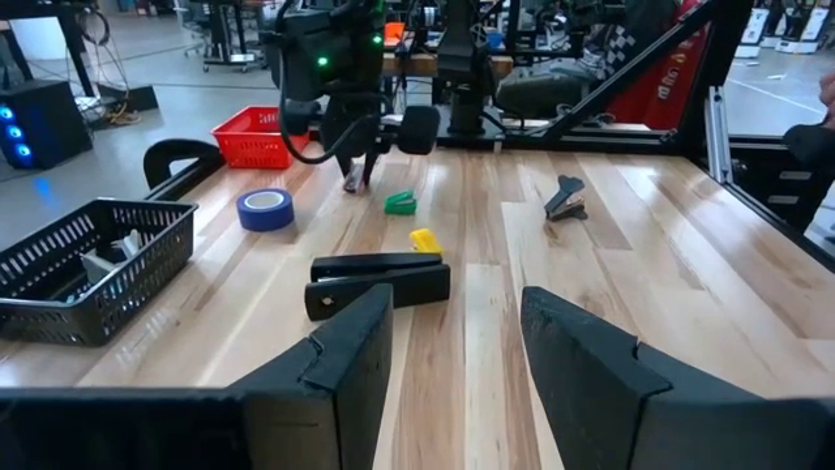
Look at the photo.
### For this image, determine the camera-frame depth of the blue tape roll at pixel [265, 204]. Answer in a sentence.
The blue tape roll at pixel [265, 204] appears at a camera distance of 47.6 cm.

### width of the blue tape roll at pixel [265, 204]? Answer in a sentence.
To grasp the blue tape roll at pixel [265, 204], the gripper must open about 5.8 cm.

